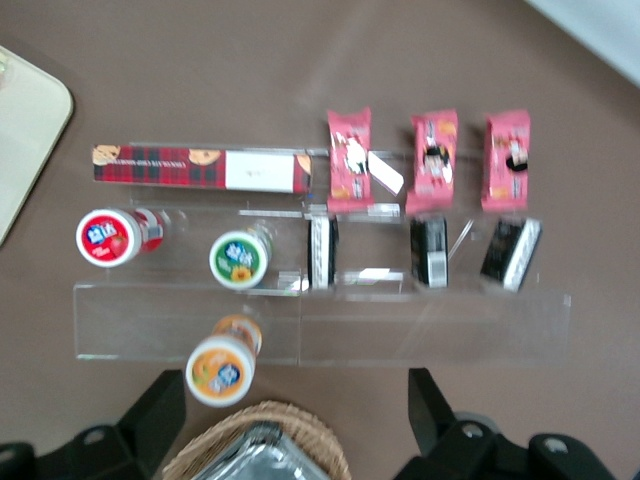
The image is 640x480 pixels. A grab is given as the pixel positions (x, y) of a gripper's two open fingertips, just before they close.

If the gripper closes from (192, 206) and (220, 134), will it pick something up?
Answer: Yes

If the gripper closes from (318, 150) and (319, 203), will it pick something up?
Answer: No

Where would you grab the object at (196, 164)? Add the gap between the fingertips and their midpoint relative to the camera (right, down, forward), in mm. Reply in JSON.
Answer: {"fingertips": [[208, 198], [210, 144]], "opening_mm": 62, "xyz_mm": [-134, -80, 448]}

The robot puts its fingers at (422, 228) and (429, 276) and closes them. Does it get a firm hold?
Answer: No

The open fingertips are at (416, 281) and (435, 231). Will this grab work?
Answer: No

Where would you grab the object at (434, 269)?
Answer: [[401, 252], [450, 252]]

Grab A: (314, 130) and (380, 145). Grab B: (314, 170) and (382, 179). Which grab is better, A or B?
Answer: A

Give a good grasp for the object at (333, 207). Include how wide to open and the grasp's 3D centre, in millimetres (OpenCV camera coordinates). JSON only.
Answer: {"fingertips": [[324, 157], [371, 155]], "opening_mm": 60, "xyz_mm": [30, -108, 496]}

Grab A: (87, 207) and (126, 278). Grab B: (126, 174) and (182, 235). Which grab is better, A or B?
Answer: A

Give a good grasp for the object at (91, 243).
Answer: [[113, 198], [128, 272]]

